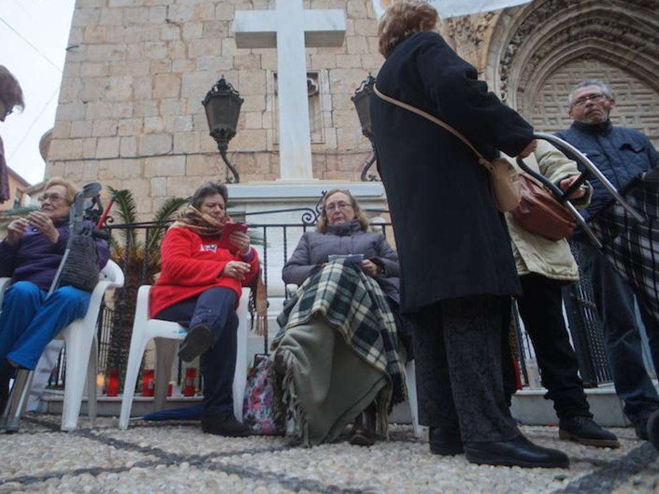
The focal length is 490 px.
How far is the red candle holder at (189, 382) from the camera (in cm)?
325.8
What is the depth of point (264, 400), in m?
2.348
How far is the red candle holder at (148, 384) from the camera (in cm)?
371.1
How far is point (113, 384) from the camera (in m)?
3.760
